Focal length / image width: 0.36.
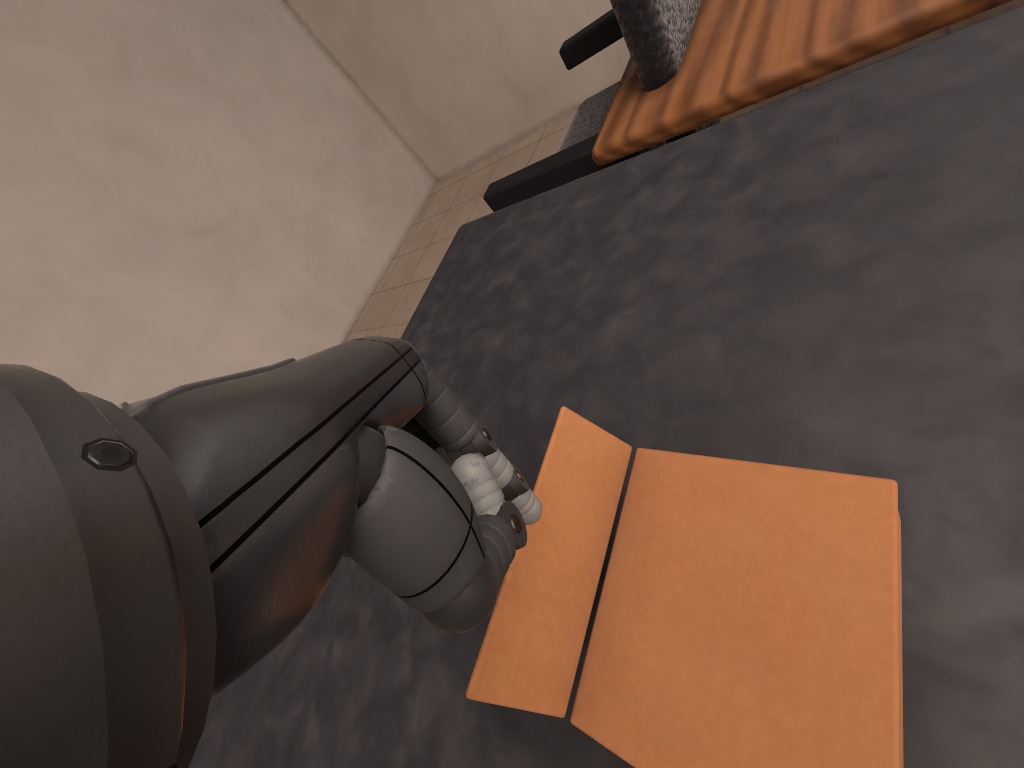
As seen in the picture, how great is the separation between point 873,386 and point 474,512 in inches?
12.43

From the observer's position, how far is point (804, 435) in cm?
28.1

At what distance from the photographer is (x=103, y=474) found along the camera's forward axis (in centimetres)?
3.6

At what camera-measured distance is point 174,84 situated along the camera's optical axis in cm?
242.6

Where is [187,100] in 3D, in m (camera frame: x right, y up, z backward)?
(-2.017, 1.762, -2.473)

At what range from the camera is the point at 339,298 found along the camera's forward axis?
319.0 centimetres

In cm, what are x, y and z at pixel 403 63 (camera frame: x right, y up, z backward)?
(-80.9, 239.0, -296.8)

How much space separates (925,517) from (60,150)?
3457mm

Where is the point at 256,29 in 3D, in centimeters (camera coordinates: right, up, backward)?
(-176.3, 244.5, -274.5)

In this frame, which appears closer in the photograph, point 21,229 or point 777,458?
point 777,458

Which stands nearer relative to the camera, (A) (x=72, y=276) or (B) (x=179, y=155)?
(A) (x=72, y=276)

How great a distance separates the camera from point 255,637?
5.1 centimetres

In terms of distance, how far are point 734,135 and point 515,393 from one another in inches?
16.17

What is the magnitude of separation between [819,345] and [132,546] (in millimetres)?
384

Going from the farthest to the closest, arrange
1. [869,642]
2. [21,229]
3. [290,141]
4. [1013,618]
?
1. [290,141]
2. [21,229]
3. [1013,618]
4. [869,642]

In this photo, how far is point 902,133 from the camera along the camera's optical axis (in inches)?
13.92

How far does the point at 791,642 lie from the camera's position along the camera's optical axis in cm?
16.7

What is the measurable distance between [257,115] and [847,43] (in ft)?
11.273

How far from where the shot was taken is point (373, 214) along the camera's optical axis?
11.155ft

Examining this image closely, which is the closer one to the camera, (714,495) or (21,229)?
(714,495)

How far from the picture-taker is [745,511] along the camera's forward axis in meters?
0.201

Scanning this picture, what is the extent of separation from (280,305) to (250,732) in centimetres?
294.1

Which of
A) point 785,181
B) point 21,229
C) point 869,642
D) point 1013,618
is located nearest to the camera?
point 869,642
